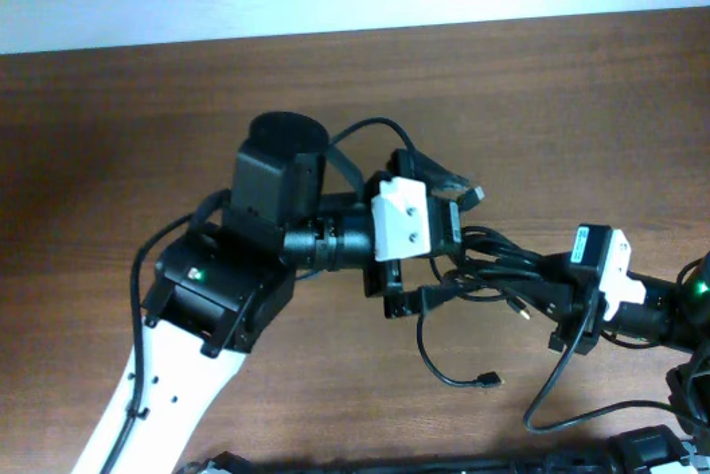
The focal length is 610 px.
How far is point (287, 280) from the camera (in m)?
0.444
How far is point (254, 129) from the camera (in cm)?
42.9
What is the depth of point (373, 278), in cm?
52.5
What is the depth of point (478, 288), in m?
0.540
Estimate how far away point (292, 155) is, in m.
0.415
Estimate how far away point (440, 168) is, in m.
0.539
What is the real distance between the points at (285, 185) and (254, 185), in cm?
2.1
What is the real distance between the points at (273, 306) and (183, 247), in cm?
7.4
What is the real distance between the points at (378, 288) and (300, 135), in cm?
14.7
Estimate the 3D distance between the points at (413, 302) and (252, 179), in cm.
17.1
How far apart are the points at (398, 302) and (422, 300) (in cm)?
3.6
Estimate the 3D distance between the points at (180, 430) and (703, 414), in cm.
39.1
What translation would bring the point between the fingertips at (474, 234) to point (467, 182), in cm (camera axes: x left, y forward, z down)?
0.6, -0.3, -4.8
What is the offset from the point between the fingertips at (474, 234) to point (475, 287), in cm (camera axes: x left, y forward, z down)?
0.2, -2.4, 4.6
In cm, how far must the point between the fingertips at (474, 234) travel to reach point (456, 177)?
5.6
